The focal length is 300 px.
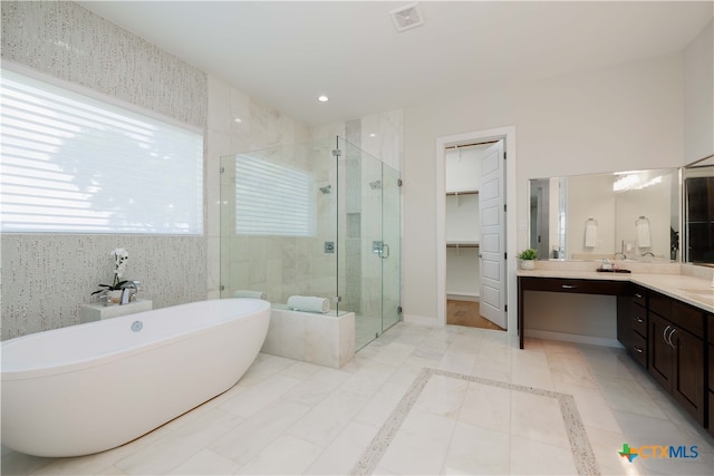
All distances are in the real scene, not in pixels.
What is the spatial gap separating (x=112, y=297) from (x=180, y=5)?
2.16 metres

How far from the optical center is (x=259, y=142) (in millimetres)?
3707

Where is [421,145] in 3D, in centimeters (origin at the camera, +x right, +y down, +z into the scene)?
(82, -119, 386)

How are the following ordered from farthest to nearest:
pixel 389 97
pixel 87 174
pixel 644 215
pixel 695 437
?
pixel 389 97 > pixel 644 215 > pixel 87 174 > pixel 695 437

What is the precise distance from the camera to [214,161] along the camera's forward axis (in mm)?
3127

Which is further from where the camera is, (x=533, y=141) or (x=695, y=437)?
(x=533, y=141)

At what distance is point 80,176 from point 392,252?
9.88ft

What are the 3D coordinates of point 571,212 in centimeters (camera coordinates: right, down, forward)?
(224, -27, 313)

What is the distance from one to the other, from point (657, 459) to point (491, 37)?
118 inches

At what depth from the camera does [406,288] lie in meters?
3.96

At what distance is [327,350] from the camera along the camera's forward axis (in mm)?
2596

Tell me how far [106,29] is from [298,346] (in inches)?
116

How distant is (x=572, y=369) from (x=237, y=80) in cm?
424

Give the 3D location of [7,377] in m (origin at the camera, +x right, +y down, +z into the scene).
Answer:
(-1.44, 0.58, 1.24)

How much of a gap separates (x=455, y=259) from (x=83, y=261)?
498 cm

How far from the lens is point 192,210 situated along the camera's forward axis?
115 inches

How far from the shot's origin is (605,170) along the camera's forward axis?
299cm

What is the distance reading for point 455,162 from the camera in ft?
17.4

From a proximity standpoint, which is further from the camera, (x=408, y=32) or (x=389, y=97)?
(x=389, y=97)

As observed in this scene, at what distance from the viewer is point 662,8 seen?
2.17m

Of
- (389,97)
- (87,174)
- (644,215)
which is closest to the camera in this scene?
(87,174)

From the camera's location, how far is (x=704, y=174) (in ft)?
8.17

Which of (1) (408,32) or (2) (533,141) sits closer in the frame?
(1) (408,32)
